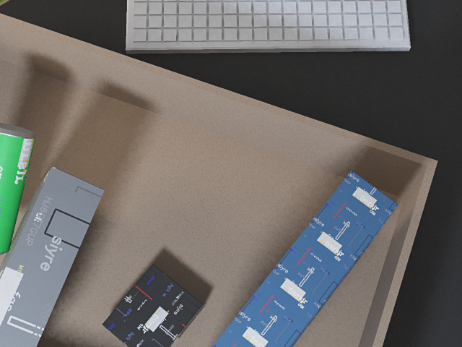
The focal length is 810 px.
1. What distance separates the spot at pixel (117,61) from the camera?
about 892 millimetres
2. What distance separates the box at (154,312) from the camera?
about 892 millimetres
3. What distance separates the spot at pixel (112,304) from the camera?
about 922 millimetres
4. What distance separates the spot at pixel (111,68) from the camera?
about 917 millimetres
